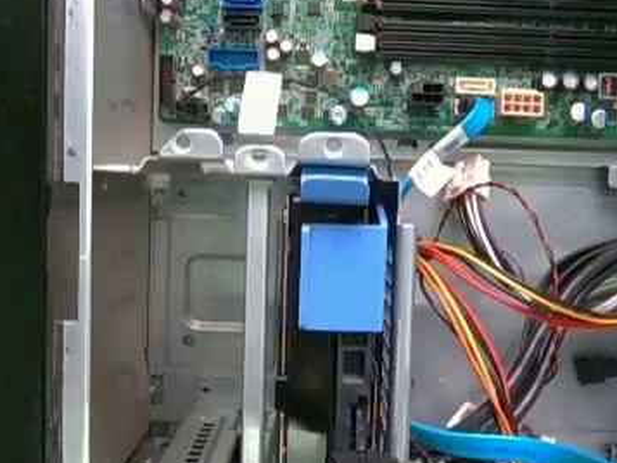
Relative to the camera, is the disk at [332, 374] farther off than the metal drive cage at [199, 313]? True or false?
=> False
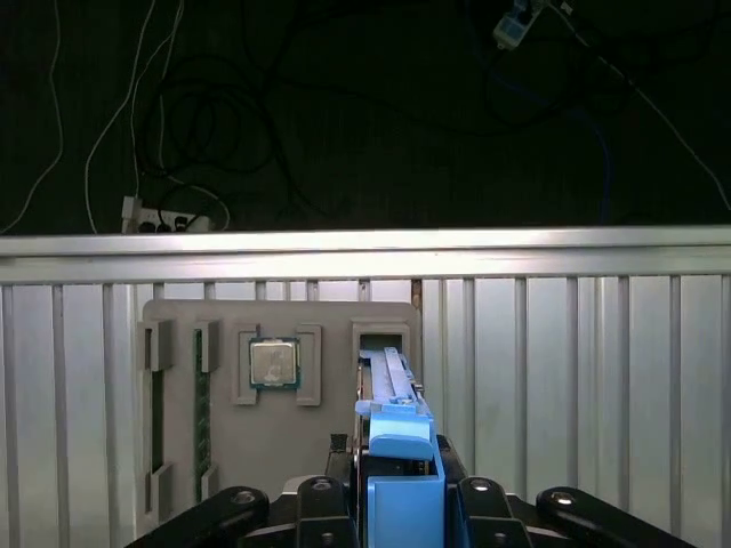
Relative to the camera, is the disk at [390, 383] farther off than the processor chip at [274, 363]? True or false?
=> False
